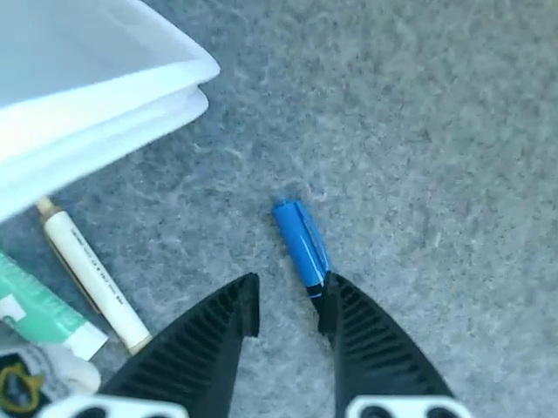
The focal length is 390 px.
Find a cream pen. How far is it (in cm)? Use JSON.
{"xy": [76, 254], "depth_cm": 16.6}
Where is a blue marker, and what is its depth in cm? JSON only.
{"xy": [299, 231], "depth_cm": 17.8}
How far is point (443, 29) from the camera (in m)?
0.20
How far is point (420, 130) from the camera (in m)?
0.20
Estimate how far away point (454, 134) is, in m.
0.20
